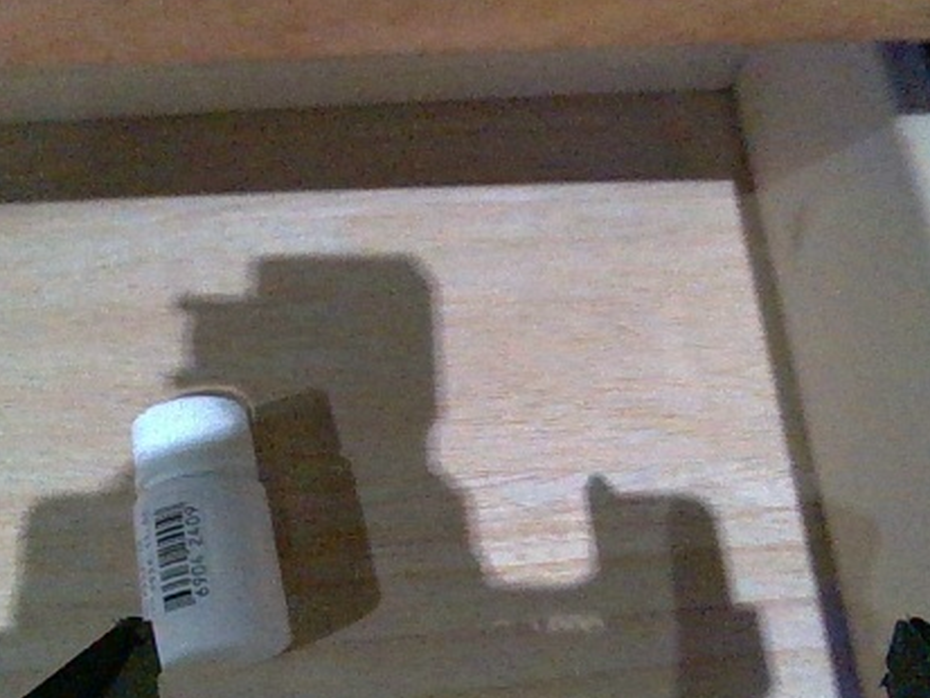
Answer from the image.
Query: Estimate how far the bottle at <206, 525> sits to the left or right of the gripper tips.
(A) right: 58 mm
(B) left: 58 mm
Result: (B)
Query: Estimate how far from the lens the bottle at <206, 525> is.
(A) 65 mm
(B) 323 mm
(C) 189 mm
(D) 111 mm
Result: (C)
